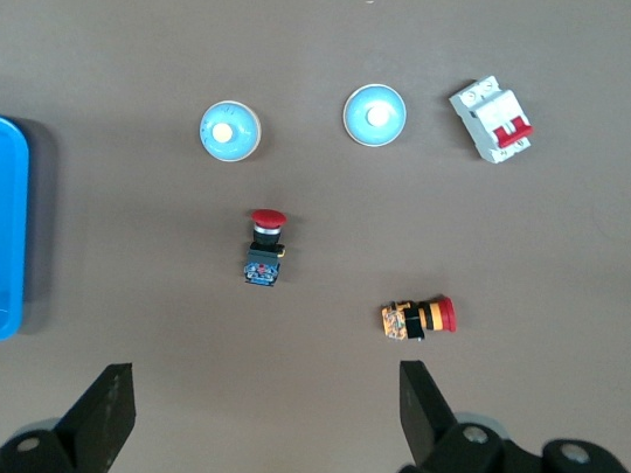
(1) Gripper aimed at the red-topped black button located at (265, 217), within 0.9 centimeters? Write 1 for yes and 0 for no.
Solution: 0
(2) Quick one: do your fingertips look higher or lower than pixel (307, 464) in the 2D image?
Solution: Higher.
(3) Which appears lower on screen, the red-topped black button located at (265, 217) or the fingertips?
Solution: The fingertips.
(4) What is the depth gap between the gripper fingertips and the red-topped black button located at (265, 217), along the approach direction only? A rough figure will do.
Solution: About 13 inches.
